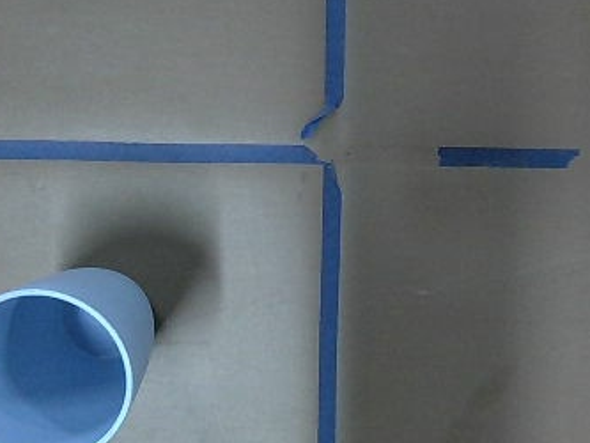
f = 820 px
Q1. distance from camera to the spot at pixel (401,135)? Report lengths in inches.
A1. 17.0

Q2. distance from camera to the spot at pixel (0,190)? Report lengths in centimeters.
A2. 44.7

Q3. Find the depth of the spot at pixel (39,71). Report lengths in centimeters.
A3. 43.6

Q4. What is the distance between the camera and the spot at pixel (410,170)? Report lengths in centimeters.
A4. 43.6

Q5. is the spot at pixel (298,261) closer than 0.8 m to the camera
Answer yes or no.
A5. yes

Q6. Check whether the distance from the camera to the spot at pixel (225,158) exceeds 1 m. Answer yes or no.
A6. no

